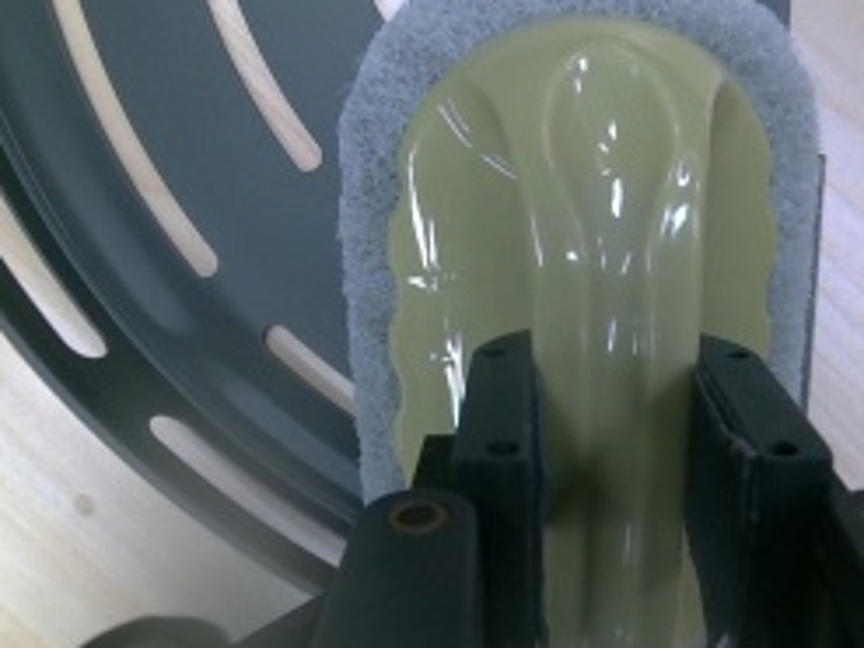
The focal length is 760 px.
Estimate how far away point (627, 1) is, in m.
0.114
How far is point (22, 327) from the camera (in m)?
0.171
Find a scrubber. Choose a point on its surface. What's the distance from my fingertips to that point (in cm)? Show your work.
Where the fingertips would meet: pixel (601, 394), depth ≈ 11.2 cm
Scrubber: pixel (582, 155), depth ≈ 9.4 cm
Forward = object depth - fingertip depth = 9.4 - 11.2 = -1.8 cm
Right of the fingertips ≈ -0.4 cm
Down from the fingertips ≈ -3.1 cm
Distance = sqrt(forward^2 + right^2 + down^2) = sqrt((-1.8)^2 + (-0.4)^2 + (-3.1)^2) = 3.6 cm
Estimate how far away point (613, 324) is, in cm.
9.4
